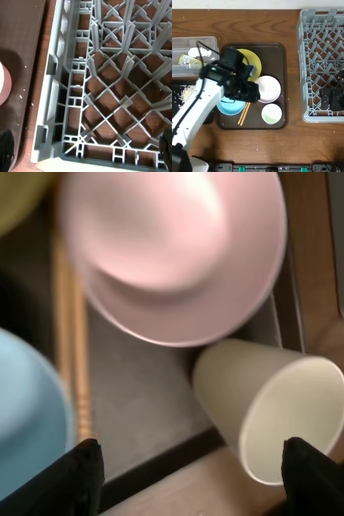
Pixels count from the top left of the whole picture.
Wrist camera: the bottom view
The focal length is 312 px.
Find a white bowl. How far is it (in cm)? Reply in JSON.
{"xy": [172, 249], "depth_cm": 20.1}
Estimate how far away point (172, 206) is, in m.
0.193
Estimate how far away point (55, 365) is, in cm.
19.2
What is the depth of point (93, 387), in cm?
20.5
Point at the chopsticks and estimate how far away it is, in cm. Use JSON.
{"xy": [68, 344], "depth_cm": 19.1}
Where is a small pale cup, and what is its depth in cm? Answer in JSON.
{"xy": [273, 410], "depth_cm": 21.0}
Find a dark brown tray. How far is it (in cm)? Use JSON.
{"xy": [129, 401], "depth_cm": 21.9}
